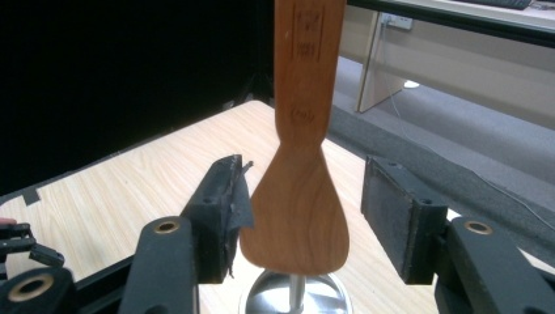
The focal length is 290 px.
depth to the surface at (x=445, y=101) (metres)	2.26
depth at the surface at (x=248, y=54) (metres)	1.51
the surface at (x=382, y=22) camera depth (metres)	1.68
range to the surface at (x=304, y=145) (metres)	0.13
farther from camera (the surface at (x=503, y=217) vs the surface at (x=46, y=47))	surface at (x=503, y=217)
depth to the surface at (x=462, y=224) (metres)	0.07
